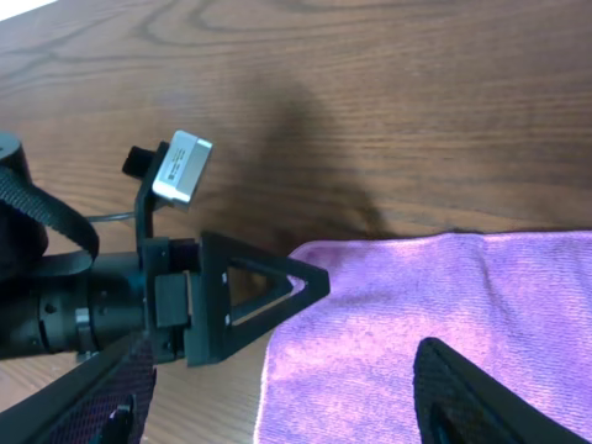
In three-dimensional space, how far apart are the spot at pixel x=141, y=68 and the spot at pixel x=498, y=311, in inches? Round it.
17 inches
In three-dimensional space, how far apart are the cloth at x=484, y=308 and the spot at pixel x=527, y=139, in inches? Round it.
4 inches
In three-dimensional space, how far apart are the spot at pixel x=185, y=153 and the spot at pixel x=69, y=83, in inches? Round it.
16 inches
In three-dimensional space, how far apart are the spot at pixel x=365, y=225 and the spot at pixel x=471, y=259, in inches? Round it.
3 inches
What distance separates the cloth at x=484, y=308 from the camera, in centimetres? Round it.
The camera is 25 centimetres from the cloth at x=484, y=308.
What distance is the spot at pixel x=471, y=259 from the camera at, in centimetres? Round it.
Maybe 26 centimetres.
